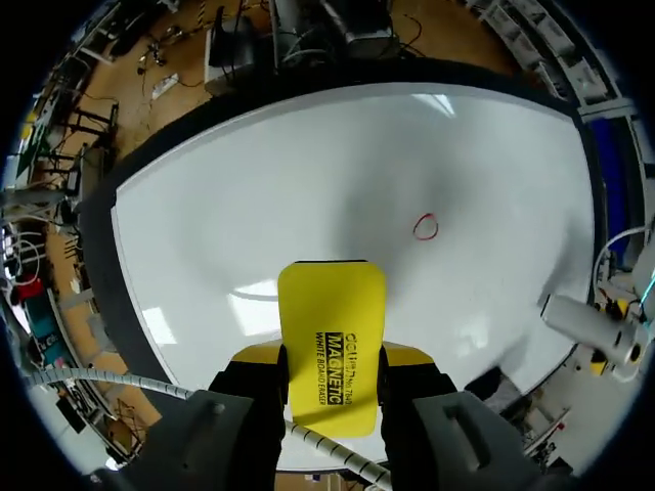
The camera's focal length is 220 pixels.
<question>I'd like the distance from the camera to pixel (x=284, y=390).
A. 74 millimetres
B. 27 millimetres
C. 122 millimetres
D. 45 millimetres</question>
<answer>A</answer>
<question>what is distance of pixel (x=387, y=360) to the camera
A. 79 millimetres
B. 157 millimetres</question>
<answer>A</answer>
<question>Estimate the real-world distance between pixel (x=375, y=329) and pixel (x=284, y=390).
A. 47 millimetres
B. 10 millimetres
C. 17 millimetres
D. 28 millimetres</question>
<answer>A</answer>
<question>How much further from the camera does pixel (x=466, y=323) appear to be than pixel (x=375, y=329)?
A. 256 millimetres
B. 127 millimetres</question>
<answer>B</answer>
